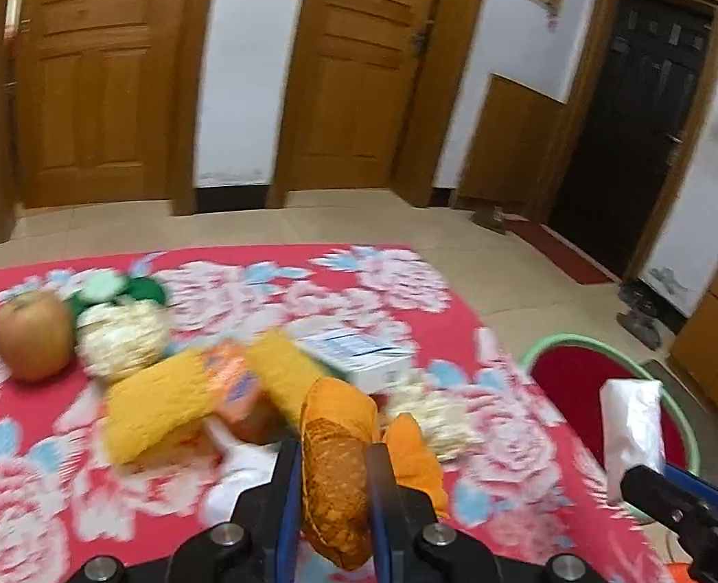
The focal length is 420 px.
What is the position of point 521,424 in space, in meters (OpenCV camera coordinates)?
(0.136, 0.107, 0.320)

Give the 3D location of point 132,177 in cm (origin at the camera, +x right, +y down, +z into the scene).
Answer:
(-105.6, -57.2, 175.1)

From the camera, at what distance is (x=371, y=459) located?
0.351ft

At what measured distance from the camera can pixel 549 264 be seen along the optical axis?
2213 millimetres

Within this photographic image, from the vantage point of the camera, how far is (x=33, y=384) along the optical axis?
24.3cm

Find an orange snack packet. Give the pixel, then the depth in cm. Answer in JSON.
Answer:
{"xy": [242, 393], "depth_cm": 22.5}

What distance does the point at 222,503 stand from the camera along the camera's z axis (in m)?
0.172

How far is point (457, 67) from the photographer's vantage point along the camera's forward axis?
2006mm

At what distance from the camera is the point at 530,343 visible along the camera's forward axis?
1.470 metres

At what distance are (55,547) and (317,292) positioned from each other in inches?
12.79

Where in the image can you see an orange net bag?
(338, 476)

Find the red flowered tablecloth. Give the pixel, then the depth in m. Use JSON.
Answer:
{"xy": [2, 510], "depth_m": 0.157}

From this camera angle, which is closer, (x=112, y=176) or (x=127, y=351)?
(x=127, y=351)

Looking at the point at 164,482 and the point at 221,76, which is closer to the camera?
the point at 164,482

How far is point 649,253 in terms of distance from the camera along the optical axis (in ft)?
6.853

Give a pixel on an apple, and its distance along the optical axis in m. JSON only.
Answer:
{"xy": [33, 335], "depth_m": 0.224}

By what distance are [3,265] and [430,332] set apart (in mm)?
1670

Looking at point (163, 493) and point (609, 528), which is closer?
point (163, 493)

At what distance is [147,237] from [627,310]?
93.92 inches

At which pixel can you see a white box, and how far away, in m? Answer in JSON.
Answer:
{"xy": [366, 359], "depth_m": 0.271}

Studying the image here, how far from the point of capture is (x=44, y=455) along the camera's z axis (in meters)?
0.199

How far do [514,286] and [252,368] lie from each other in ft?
5.973
